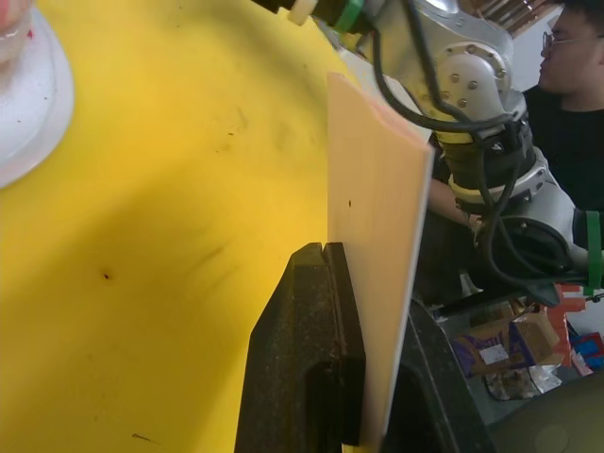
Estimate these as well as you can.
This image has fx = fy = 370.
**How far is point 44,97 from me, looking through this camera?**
That's 12.8 cm.

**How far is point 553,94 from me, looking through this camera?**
That's 89.4 cm.

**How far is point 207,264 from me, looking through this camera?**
That's 15.4 cm.

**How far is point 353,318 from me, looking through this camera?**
That's 6.5 cm.

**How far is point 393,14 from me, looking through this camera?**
That's 22.5 cm.

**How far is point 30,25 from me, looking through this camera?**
That's 13.1 cm.

